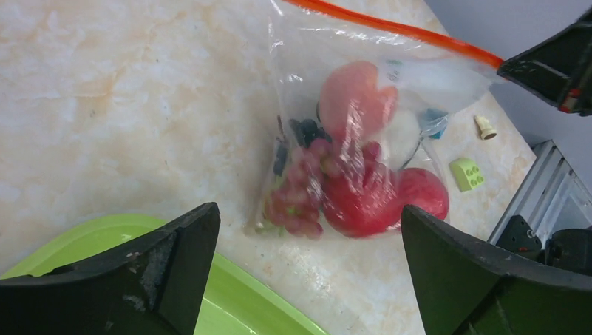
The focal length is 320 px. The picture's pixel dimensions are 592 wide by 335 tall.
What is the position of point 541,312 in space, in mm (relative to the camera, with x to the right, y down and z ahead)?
(45, 27, 57)

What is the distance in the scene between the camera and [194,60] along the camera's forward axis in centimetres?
36.9

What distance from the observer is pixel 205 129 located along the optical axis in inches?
13.89

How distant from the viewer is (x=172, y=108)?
0.345 meters

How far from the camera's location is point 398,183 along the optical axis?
305 millimetres

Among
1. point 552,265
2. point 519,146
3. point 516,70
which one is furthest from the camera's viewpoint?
point 519,146

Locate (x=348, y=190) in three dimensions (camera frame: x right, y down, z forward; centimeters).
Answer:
(4.8, 2.1, 29.1)

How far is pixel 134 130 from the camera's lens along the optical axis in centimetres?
32.5

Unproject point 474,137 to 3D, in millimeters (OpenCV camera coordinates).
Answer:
(300, -50, 525)

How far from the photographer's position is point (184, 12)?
37.9cm

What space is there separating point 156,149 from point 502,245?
1.650 feet

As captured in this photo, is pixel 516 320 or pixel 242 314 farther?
pixel 242 314

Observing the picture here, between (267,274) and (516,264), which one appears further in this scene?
(267,274)

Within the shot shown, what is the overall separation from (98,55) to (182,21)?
10.0cm

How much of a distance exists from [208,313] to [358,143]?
21.5 cm

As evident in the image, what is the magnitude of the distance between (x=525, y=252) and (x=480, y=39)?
1.303ft

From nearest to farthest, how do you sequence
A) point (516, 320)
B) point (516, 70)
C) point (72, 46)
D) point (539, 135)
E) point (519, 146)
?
point (516, 320) < point (516, 70) < point (72, 46) < point (519, 146) < point (539, 135)

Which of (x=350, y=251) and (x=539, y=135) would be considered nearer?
(x=350, y=251)

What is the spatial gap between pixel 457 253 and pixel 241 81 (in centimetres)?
34.1

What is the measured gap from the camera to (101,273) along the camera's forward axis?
0.071 metres

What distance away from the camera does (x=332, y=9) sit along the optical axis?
11.66 inches

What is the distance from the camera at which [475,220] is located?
1.566 feet

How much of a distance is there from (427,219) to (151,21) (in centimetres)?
37.0
